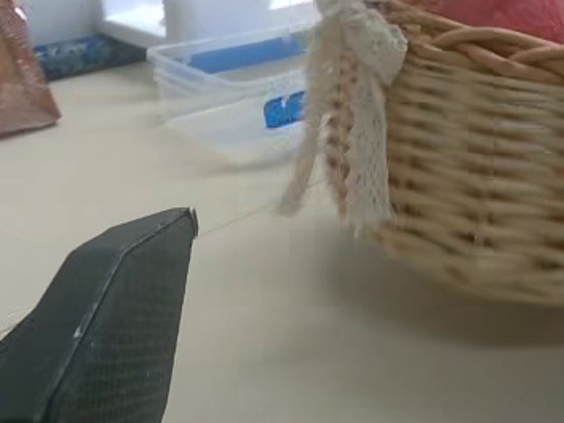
Of point [0, 131] and point [502, 248], the shallower in depth is point [502, 248].
Of point [111, 43] and point [122, 312], the one with the larger depth is point [111, 43].
Comparing how far point [146, 358] and point [433, 29] are from the camera, the farther is point [433, 29].
The camera sees point [130, 256] at a depth of 3 inches.
Point [146, 358] lies at a distance from point [111, 43] of about 27 inches.
The actual distance between point [130, 256] and point [433, 29] is close to 7 inches.
